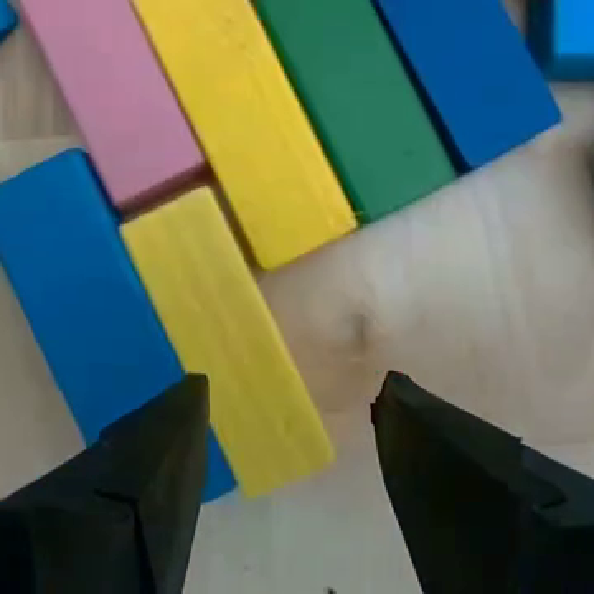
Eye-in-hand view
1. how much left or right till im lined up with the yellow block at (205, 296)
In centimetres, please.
2.0 centimetres left
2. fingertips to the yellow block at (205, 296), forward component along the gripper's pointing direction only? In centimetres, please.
about 2.3 centimetres
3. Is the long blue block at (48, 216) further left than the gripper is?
yes
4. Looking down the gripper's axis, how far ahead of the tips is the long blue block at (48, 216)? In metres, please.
about 0.033 metres
